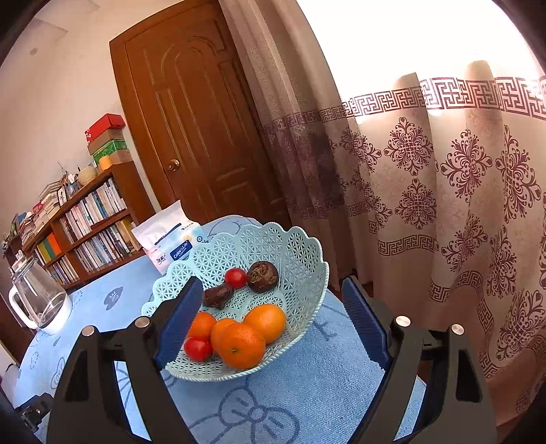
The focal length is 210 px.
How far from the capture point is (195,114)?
1.052 m

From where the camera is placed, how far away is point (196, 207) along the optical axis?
1.250 meters

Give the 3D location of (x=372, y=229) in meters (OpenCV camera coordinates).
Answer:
(0.351, 0.020, 0.667)

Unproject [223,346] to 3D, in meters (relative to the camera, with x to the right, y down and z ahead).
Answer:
(-0.037, 0.093, 0.138)

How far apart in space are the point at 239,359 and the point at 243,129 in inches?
47.07

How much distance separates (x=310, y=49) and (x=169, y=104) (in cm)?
87.7

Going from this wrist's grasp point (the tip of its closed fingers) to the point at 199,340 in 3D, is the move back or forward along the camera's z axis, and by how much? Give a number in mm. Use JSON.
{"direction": "forward", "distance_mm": 39}

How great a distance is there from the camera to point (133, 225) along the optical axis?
3.434ft

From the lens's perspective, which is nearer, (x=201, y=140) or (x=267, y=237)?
(x=267, y=237)

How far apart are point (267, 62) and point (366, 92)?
1.593 feet

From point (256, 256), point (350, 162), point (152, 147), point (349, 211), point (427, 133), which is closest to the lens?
point (256, 256)

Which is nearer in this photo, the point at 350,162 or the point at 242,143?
the point at 350,162

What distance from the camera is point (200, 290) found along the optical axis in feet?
0.356

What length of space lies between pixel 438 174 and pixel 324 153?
55.7 centimetres

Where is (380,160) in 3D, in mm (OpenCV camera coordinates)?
(262, -152, 438)

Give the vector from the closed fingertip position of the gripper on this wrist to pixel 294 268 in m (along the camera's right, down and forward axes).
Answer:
(0.026, 0.016, 0.112)

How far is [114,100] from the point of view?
35.45 inches

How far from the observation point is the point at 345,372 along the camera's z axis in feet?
0.423

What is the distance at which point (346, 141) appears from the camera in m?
0.705

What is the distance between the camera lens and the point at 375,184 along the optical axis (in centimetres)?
47.8

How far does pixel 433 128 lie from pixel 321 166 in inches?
22.58

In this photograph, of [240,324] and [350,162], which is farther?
[350,162]

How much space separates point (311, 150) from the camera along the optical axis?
2.501 feet

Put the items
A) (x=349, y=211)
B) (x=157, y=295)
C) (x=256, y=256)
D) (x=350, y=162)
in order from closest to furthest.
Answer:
(x=157, y=295) < (x=256, y=256) < (x=350, y=162) < (x=349, y=211)

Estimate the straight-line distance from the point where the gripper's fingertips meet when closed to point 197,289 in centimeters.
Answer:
4.8

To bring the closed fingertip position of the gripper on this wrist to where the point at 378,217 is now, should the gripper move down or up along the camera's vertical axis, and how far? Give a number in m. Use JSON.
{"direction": "up", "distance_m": 0.053}

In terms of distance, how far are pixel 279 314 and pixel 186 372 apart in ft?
0.329
